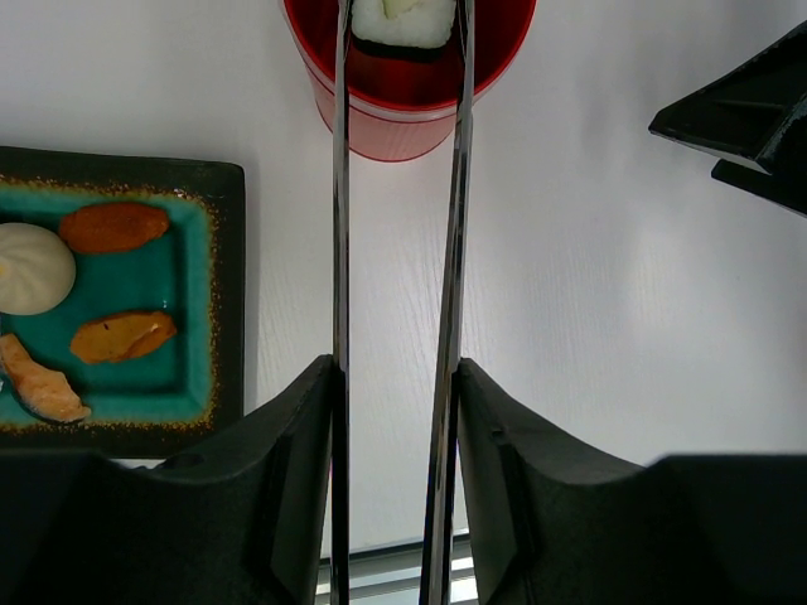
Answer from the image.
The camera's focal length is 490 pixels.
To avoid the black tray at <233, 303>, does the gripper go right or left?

Right

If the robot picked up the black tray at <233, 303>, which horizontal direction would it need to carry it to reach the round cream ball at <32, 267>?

Left

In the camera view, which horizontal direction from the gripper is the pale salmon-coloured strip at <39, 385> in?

Left

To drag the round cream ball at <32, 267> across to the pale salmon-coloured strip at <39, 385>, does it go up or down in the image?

Down

